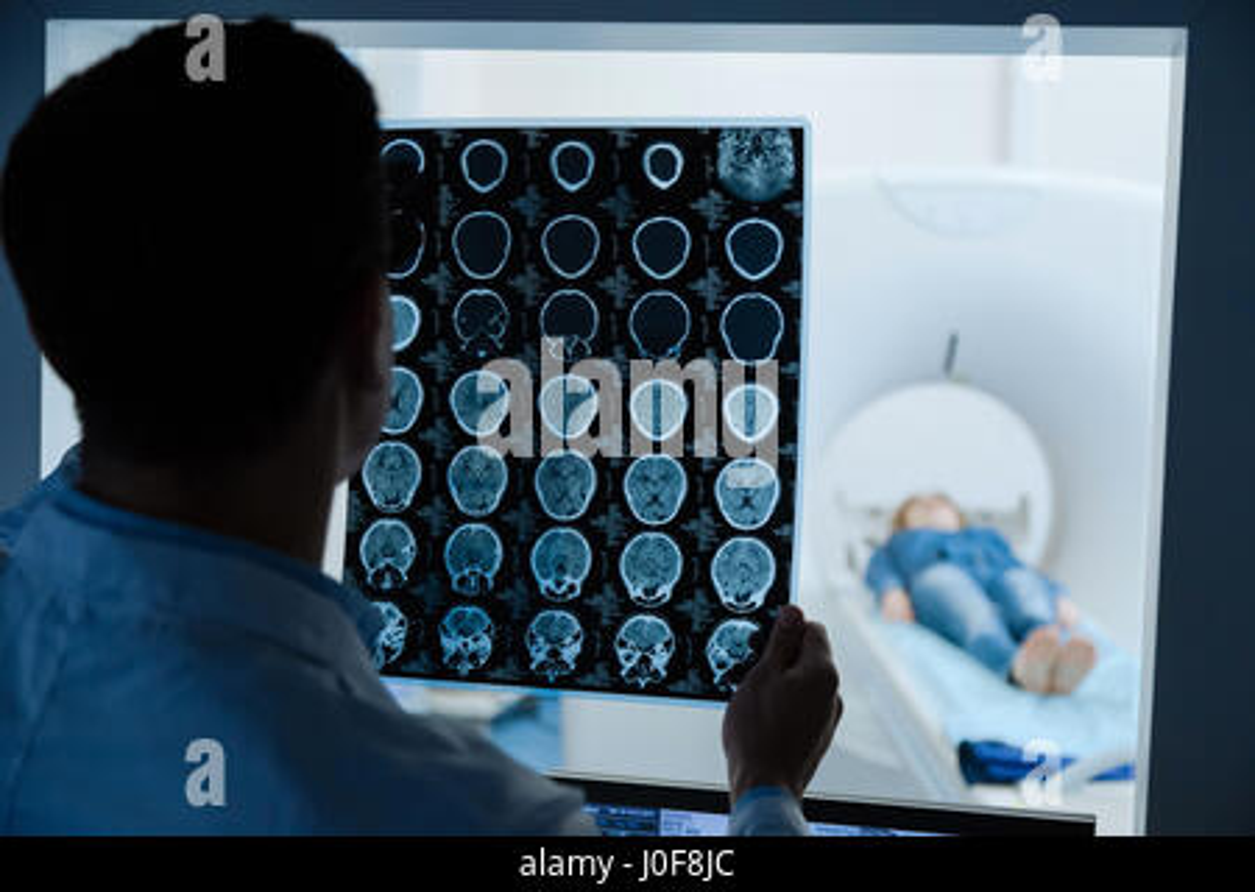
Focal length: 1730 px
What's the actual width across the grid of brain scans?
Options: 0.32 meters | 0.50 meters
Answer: 0.32 meters
